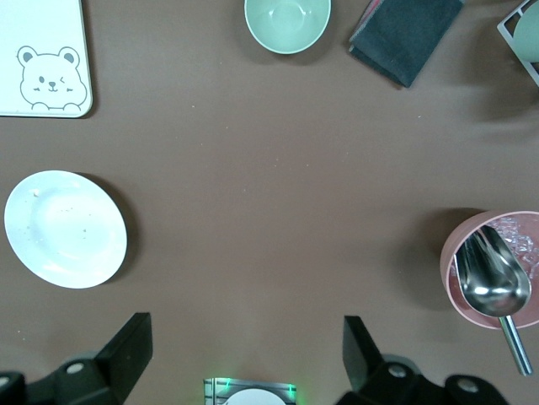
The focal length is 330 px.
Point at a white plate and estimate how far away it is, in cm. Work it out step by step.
Location: (64, 224)
Opposite edges: (20, 183), (111, 275)
Apparent span = sqrt((111 - 20)**2 + (275 - 183)**2) = 129 px
Actual span ~ 22.4 cm
Distance = focal length * actual span / apparent span = 330 * 22.4 / 129 = 57.3 cm
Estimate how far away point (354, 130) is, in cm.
54.2
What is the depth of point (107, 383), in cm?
10.9
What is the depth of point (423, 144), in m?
0.542
